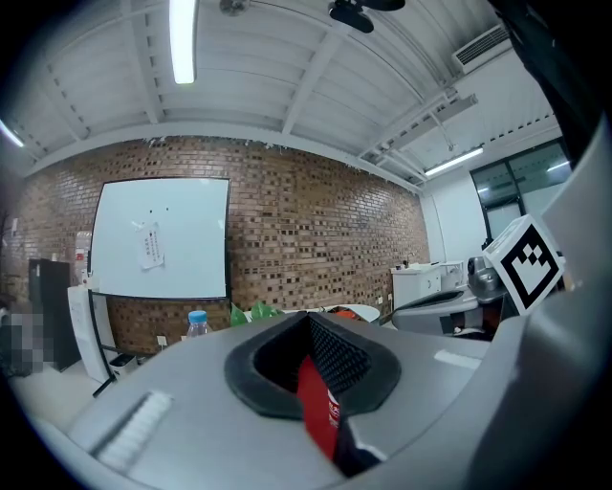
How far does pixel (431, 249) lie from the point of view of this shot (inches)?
117.6
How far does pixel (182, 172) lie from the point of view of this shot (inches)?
43.2
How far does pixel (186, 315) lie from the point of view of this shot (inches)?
38.8
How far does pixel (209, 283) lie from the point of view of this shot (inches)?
34.0
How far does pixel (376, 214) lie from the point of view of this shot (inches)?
86.4
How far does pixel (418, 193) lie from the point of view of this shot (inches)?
127.2
